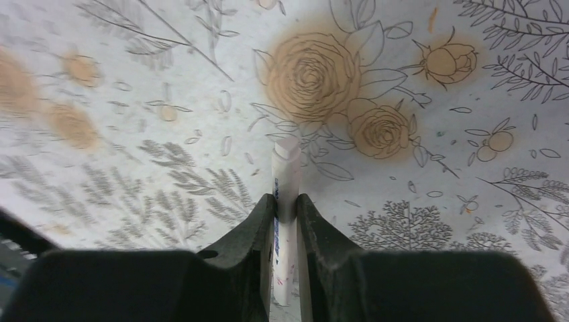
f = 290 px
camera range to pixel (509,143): 12.9 cm
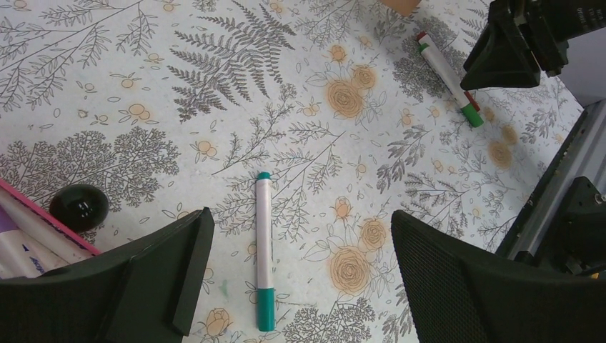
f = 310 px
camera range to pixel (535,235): 36.6 cm
